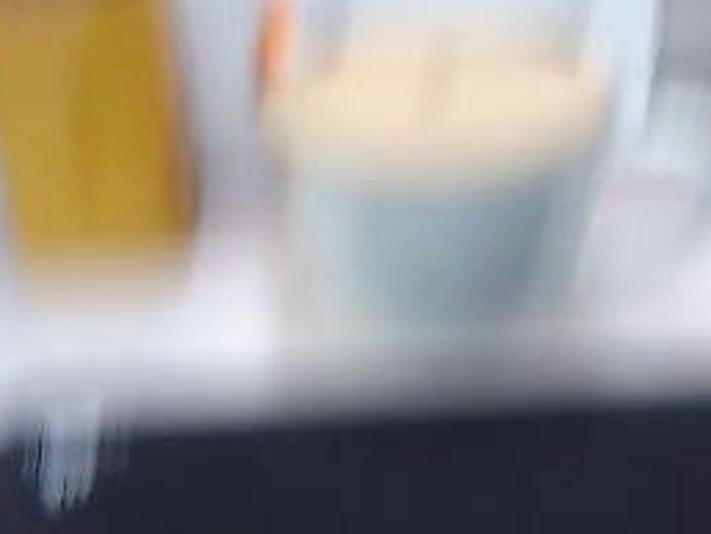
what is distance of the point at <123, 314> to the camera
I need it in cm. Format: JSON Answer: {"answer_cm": 41.5}
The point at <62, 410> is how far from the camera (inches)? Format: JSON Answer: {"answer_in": 14.5}
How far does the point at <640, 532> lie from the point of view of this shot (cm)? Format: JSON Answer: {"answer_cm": 31.3}
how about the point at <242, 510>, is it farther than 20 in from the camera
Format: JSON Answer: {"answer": false}
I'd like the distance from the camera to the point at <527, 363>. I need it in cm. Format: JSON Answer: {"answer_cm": 38.1}
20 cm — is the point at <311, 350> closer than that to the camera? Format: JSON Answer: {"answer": false}
